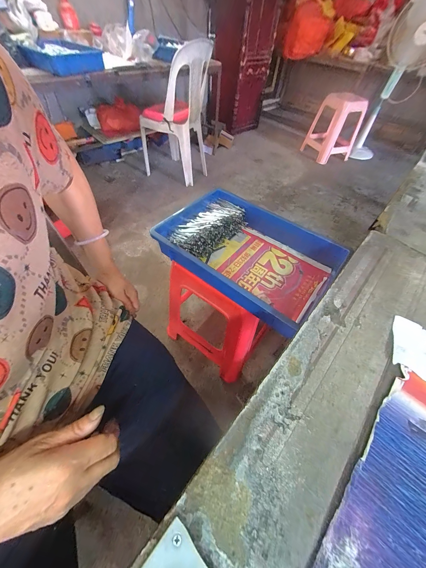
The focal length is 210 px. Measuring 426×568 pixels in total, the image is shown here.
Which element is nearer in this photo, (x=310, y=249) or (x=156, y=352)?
(x=156, y=352)

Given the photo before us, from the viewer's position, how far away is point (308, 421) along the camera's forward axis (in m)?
0.217

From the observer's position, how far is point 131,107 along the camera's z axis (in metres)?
1.730

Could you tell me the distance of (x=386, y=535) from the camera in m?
0.173

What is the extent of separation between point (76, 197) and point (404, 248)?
1.963 feet

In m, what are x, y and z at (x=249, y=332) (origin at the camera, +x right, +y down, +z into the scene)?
(0.104, 0.137, 0.589)

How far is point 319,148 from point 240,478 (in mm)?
2730

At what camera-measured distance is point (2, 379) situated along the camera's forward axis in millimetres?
187

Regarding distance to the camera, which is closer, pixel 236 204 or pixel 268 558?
pixel 268 558

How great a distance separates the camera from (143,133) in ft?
4.992

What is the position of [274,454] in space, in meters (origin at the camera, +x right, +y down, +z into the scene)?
(0.059, 0.163, 0.199)

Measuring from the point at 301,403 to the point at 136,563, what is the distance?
186mm

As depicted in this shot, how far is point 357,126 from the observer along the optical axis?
1998 mm

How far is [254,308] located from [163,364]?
0.209 meters

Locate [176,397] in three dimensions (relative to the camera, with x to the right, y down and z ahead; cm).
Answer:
(-6.0, 18.9, 34.6)

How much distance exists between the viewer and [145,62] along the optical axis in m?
1.409

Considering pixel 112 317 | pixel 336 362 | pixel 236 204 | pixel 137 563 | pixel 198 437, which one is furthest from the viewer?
pixel 236 204

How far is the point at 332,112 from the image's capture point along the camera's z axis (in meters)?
1.983

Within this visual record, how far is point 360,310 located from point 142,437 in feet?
1.206

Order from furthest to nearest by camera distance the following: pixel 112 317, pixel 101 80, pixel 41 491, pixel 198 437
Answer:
pixel 101 80, pixel 112 317, pixel 198 437, pixel 41 491

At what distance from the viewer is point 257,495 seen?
18.2 cm

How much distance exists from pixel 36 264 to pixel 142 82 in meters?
1.913

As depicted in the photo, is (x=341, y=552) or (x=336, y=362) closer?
(x=341, y=552)
